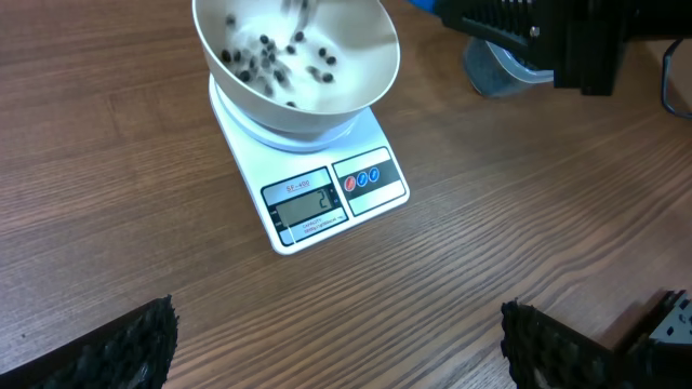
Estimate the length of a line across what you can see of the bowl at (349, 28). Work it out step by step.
Physical span: about 15.1 cm
Opposite edges: (209, 66), (398, 66)
Span in the image = 398 - 209 = 189 px
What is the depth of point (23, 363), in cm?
22.9
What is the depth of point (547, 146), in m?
0.498
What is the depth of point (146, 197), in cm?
28.9
